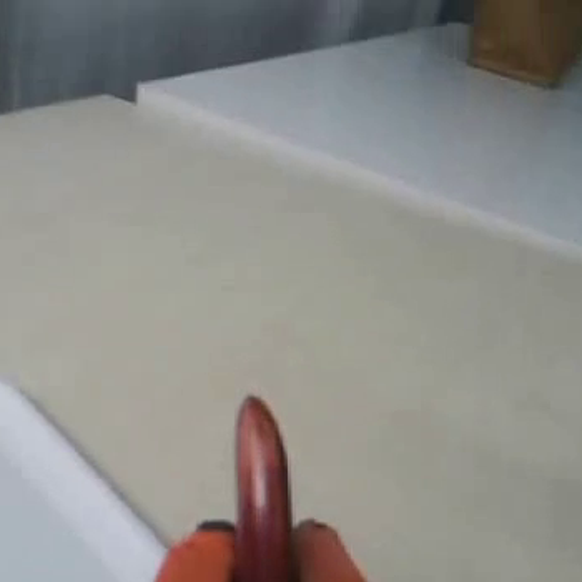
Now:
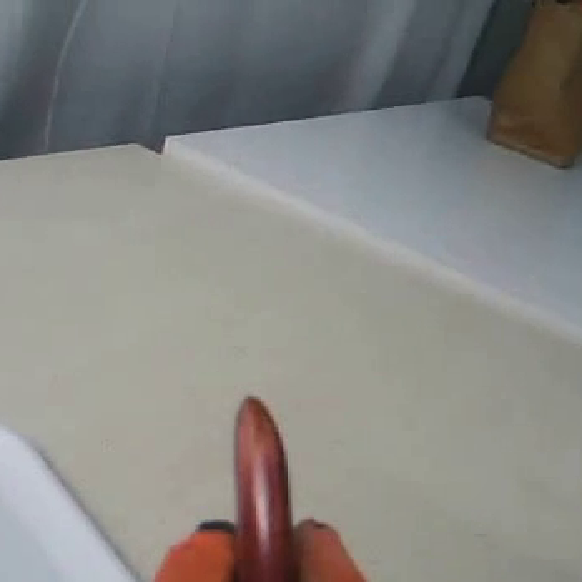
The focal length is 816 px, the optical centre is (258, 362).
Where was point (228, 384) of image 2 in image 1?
[222, 328]
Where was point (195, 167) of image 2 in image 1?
[171, 114]
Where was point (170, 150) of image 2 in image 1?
[144, 99]
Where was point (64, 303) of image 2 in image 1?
[46, 256]
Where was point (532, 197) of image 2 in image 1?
[518, 119]
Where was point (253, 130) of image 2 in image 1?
[228, 71]
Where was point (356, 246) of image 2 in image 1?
[342, 181]
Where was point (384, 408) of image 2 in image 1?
[380, 338]
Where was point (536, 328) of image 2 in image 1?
[529, 249]
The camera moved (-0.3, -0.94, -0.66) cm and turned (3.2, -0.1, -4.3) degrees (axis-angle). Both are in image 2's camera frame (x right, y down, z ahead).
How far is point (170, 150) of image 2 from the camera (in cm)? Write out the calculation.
Match in image 1: (144, 99)
Lens distortion: small
With the camera's turn undone = (144, 99) rotated by (-3.2, 0.1, 4.3) degrees = (165, 141)
Parallax in y = 141 - 150 = -9 px, too small to triangulate
Estimated depth: about 86.6 cm
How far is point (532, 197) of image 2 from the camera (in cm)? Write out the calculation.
Match in image 1: (518, 119)
Lens distortion: small
With the camera's turn undone = (518, 119) rotated by (-3.2, 0.1, 4.3) degrees = (531, 188)
Parallax in y = 188 - 197 = -9 px, too small to triangulate
Estimated depth: about 114.8 cm
